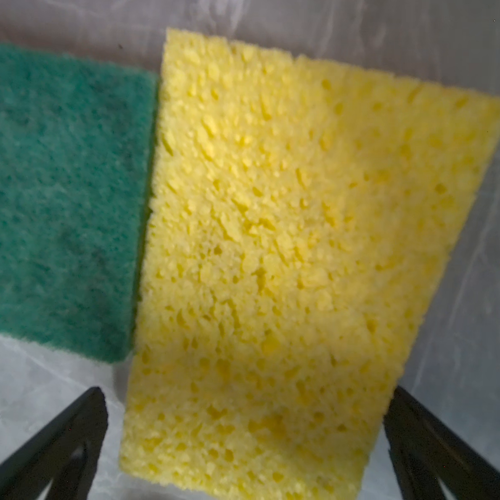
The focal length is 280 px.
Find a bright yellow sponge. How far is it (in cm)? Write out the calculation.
Location: (322, 164)
Endpoints: (146, 252), (425, 310)
Size in the image = √((425 - 146)² + (310 - 252)²) = 285 px
Actual size ≈ 7.5 cm
Distance = focal length · actual size / size in the image = 280 · 7.5 / 285 = 7.4 cm
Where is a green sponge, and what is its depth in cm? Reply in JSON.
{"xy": [2, 139], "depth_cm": 6.8}
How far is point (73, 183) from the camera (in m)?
0.069
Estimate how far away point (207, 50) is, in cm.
6.5
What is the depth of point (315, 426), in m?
0.084
